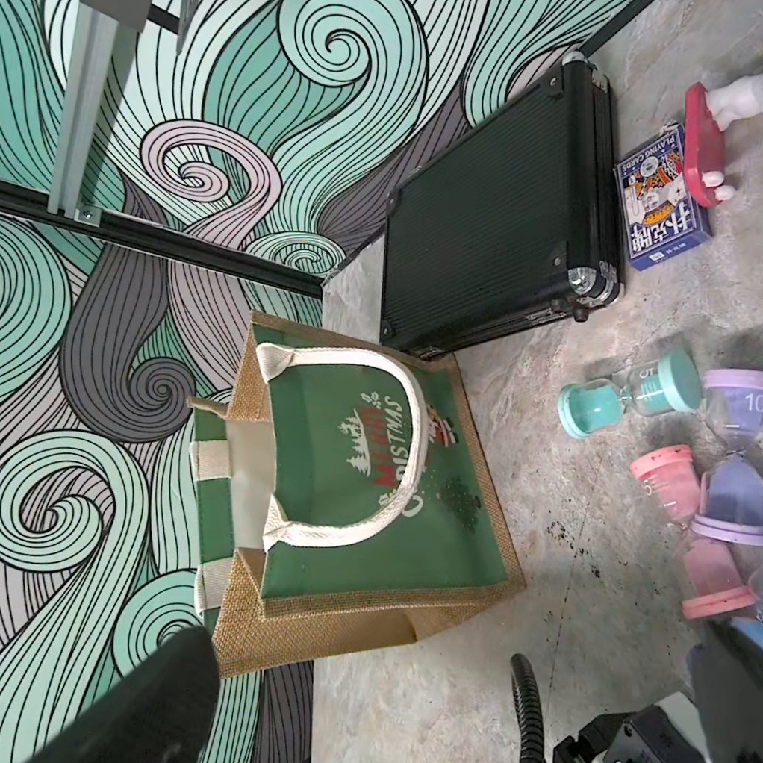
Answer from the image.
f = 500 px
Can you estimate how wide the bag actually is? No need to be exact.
28 centimetres.

